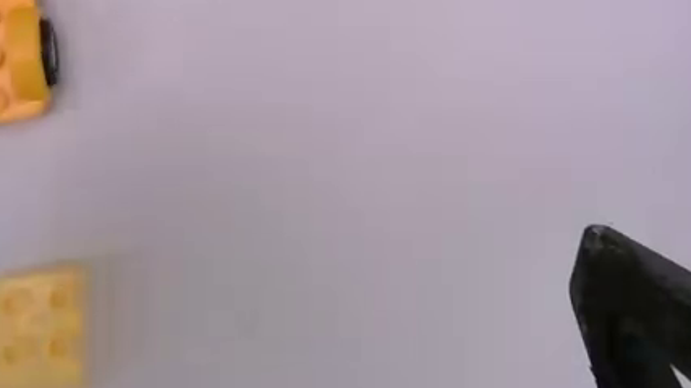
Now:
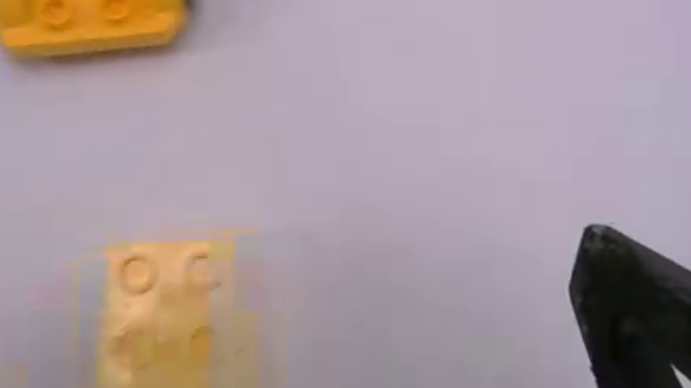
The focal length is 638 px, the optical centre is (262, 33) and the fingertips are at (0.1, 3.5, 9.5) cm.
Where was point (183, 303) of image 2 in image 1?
[53, 320]
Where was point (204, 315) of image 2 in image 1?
[69, 329]
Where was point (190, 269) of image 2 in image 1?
[55, 295]
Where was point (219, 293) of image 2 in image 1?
[75, 311]
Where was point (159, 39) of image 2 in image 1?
[30, 116]
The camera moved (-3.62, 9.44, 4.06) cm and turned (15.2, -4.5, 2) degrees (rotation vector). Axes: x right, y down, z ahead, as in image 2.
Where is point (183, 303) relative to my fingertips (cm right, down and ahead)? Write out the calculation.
Same point in image 1: (53, 320)
Lens distortion: small
Corrected for the turn = (53, 320) rotated by (-15.2, 4.5, -2) degrees = (90, 554)
Parallax in y = 554 - 303 = 251 px
Pixels from centre = 554 - 33 = 521 px
Depth = (focal length × move down - pixels from centre × move ahead) / parallax = (638 × 9.44 - 521 × 4.06) / 251 = (6022.72 - 2115.26) / 251 = 3907.46 / 251 = 15.6 cm
Right of the camera = (x - centre x) × depth / focal length = (183 - 262) × 15.6 / 638 = -1.9 cm
Down from the camera = (y - centre y) × depth / focal length = (303 - 33) × 15.6 / 638 = 6.6 cm
From the fingertips = (right, down, depth) - fingertips = (-1.9, 6.6, 15.6) - (0.1, 3.5, 9.5) = (-2.0, 3.1, 6.1) cm
Between the fingers? no
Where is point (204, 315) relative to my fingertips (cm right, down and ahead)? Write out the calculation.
Same point in image 1: (69, 329)
Lens distortion: small
Corrected for the turn = (69, 329) rotated by (-15.2, 4.5, -2) degrees = (108, 567)
Parallax in y = 567 - 315 = 252 px
Pixels from centre = 567 - 33 = 534 px
Depth = (focal length × move down - pixels from centre × move ahead) / parallax = (638 × 9.44 - 534 × 4.06) / 252 = (6022.72 - 2168.04) / 252 = 3854.68 / 252 = 15.3 cm
Right of the camera = (x - centre x) × depth / focal length = (204 - 262) × 15.3 / 638 = -1.4 cm
Down from the camera = (y - centre y) × depth / focal length = (315 - 33) × 15.3 / 638 = 6.8 cm
From the fingertips = (right, down, depth) - fingertips = (-1.4, 6.8, 15.3) - (0.1, 3.5, 9.5) = (-1.5, 3.3, 5.8) cm
Between the fingers? no
